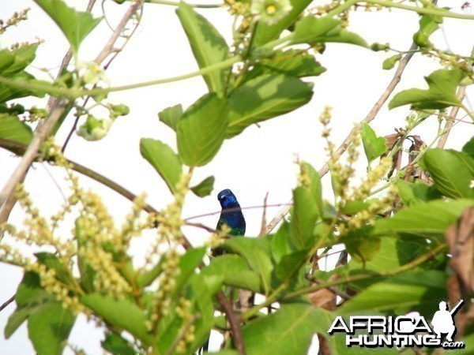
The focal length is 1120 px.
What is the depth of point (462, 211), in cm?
68.2
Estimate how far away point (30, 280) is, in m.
0.777
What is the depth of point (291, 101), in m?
0.791
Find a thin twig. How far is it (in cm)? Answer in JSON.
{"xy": [348, 136], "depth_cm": 126.6}
